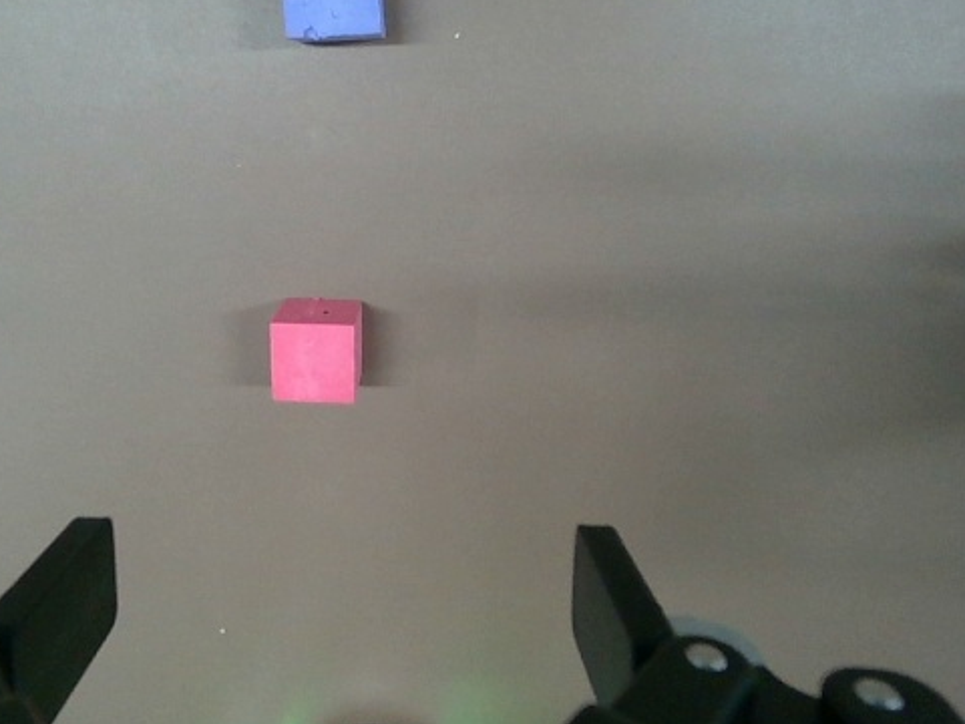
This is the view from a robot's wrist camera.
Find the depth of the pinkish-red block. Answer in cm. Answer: 54.3 cm.
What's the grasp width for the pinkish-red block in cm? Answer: 6.2 cm.
